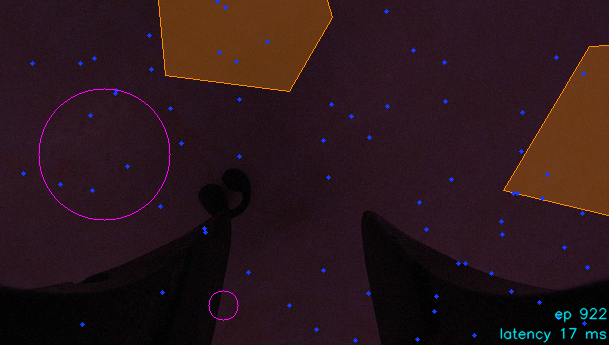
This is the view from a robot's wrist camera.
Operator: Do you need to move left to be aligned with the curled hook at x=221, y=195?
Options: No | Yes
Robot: Yes
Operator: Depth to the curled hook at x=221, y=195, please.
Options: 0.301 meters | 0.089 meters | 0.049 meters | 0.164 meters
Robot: 0.164 meters
